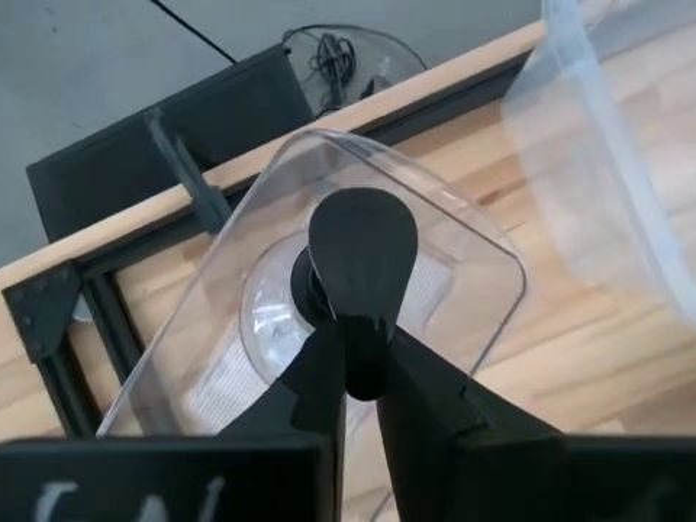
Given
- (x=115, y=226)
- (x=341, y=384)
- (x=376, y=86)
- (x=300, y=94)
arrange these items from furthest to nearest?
(x=376, y=86)
(x=300, y=94)
(x=115, y=226)
(x=341, y=384)

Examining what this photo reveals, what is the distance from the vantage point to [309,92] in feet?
3.860

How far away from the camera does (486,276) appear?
355 mm

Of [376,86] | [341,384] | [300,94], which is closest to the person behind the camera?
[341,384]

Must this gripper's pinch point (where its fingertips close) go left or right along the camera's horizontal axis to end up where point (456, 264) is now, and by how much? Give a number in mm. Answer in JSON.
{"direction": "right", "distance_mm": 76}

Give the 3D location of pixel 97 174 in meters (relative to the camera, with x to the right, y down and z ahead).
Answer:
(-0.384, -0.132, 0.696)

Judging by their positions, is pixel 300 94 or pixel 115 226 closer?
pixel 115 226

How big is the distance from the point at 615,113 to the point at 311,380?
0.651 ft

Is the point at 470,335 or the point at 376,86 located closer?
the point at 470,335

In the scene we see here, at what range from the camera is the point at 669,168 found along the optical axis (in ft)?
1.170

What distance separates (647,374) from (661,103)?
19.9 cm

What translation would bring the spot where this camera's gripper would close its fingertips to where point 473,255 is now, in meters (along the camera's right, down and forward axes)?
(0.089, -0.024, 0.245)

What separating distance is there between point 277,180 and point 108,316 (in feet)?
0.590

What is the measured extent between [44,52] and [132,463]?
1533 mm

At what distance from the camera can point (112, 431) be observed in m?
0.259

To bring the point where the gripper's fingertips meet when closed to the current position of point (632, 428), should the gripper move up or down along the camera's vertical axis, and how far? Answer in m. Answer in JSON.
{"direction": "down", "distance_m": 0.103}

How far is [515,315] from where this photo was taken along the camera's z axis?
1.166ft

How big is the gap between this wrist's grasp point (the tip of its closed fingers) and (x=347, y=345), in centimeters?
2.5

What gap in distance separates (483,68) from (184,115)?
0.499 meters

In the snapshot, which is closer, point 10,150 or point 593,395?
point 593,395

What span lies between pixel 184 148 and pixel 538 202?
262 mm

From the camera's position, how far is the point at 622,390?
13.94 inches

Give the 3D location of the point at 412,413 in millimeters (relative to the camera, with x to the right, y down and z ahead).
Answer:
(10, 24, 74)

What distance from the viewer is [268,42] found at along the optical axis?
1.192 metres

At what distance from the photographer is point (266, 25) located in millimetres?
1194

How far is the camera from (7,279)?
1.140ft

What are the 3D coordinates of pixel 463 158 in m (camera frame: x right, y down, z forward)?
(0.086, -0.076, 0.357)
